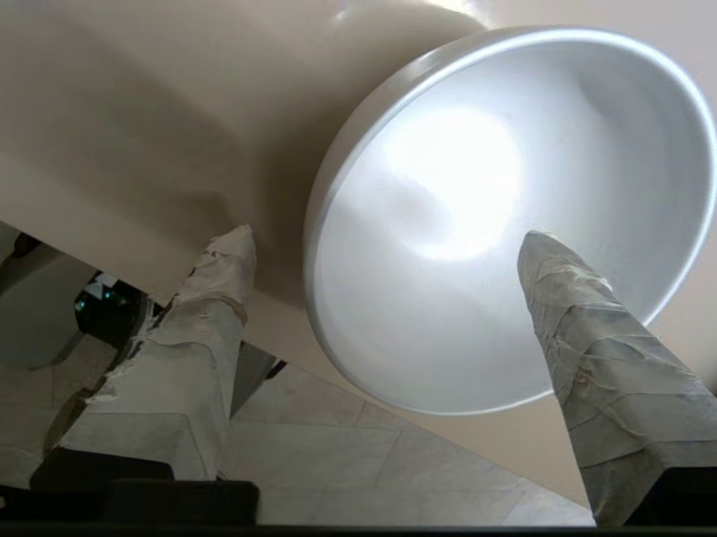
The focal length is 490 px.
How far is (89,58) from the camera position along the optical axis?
0.444 ft

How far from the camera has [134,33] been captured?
0.14m

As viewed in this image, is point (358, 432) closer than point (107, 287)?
No

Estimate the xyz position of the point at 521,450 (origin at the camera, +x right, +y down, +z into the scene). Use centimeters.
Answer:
(9.5, 10.6, 28.3)

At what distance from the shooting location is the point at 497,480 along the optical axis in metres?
1.98

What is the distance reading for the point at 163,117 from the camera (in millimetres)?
148

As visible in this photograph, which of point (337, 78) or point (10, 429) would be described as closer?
point (337, 78)

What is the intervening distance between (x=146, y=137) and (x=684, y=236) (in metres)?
0.17

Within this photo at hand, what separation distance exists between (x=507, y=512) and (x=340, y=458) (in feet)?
3.07

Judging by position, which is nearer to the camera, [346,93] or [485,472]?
[346,93]

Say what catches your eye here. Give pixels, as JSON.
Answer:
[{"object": "dish", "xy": [467, 187]}]

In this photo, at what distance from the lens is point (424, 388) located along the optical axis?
0.534ft

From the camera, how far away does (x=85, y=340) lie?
1193 millimetres

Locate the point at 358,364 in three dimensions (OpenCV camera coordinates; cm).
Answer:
(0.0, 3.0, 15.0)

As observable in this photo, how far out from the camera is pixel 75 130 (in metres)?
0.14

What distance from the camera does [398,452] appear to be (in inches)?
67.22

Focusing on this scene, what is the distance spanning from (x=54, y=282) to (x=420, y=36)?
0.91 m

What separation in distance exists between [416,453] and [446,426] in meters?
1.59
